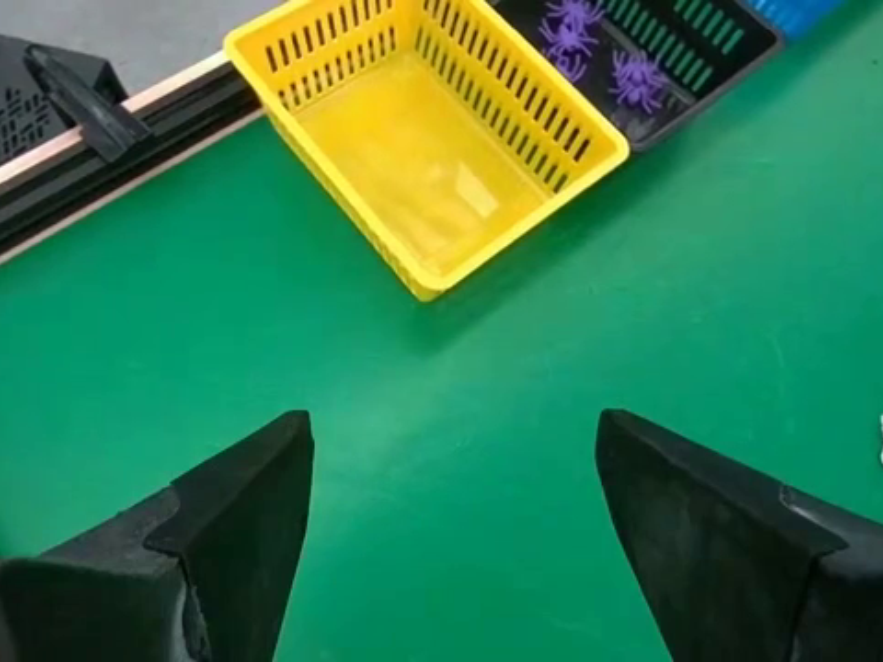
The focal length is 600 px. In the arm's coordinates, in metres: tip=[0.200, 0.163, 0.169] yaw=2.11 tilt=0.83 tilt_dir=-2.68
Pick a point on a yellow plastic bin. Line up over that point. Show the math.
Yellow plastic bin: at (424, 136)
Where the gripper would land: (393, 554)
Error right in the picture ≈ 0.012 m
Error up in the picture ≈ 0.199 m
Picture right, in the arm's axes = (cos(yaw), sin(yaw)) = (cos(2.11), sin(2.11)) = (-0.513, 0.858)
Picture up, in the arm's axes = (-sin(yaw), cos(yaw)) = (-0.858, -0.513)
Move = error right × picture right + error up × picture up = 0.012 × (-0.513, 0.858) + 0.199 × (-0.858, -0.513) = (-0.177, -0.092) m
Goal = tip + move = (0.200, 0.163) + (-0.177, -0.092) = (0.023, 0.071) m
Length of the move = √((-0.177)² + (-0.092)²) = 0.199 m
Lined up before moving (within 0.02 m)? 0.199 ≥ 0.02, so no
